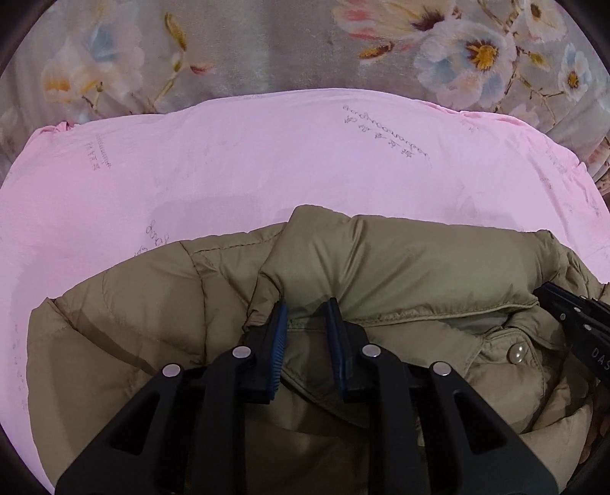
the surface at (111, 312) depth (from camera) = 3.5 inches
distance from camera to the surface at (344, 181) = 6.9 inches
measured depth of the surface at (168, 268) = 4.4 inches
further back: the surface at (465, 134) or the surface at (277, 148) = The surface at (465, 134)
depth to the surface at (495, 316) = 3.9 inches
